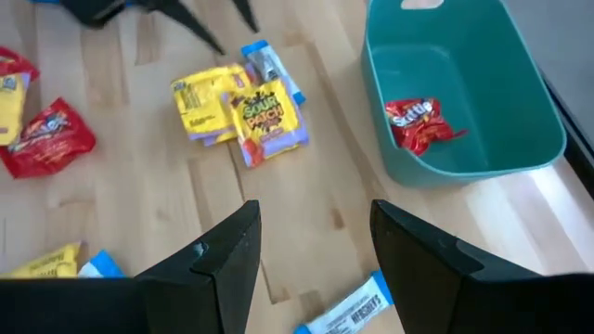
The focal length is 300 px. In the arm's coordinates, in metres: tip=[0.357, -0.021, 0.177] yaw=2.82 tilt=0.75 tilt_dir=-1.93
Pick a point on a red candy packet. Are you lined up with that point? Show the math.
Red candy packet: pixel (57, 137)
Spot straight below the gripper: (301, 261)
Offset right in the picture ≈ -0.234 m
Offset up in the picture ≈ 0.109 m
Picture right, in the arm's axes = (cos(yaw), sin(yaw)) = (cos(2.82), sin(2.82)) = (-0.949, 0.316)
Picture up, in the arm's axes = (-sin(yaw), cos(yaw)) = (-0.316, -0.949)
Move = offset right × picture right + offset up × picture up = -0.234 × (-0.949, 0.316) + 0.109 × (-0.316, -0.949) = (0.188, -0.177) m
New position = tip + move = (0.357, -0.021) + (0.188, -0.177) = (0.545, -0.198) m
Distance to move = √(0.188² + (-0.177)²) = 0.258 m
Lined up (within 0.02 m)? 0.258 ≥ 0.02, so no
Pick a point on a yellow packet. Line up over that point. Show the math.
Yellow packet: pixel (199, 89)
Spot straight below the gripper: (301, 261)
Offset right in the picture ≈ -0.105 m
Offset up in the picture ≈ 0.165 m
Picture right, in the arm's axes = (cos(yaw), sin(yaw)) = (cos(2.82), sin(2.82)) = (-0.949, 0.316)
Picture up, in the arm's axes = (-sin(yaw), cos(yaw)) = (-0.316, -0.949)
Move = offset right × picture right + offset up × picture up = -0.105 × (-0.949, 0.316) + 0.165 × (-0.316, -0.949) = (0.048, -0.190) m
New position = tip + move = (0.357, -0.021) + (0.048, -0.190) = (0.405, -0.211) m
Distance to move = √(0.048² + (-0.190)²) = 0.196 m
Lined up before the move (within 0.02 m)? 0.196 ≥ 0.02, so no
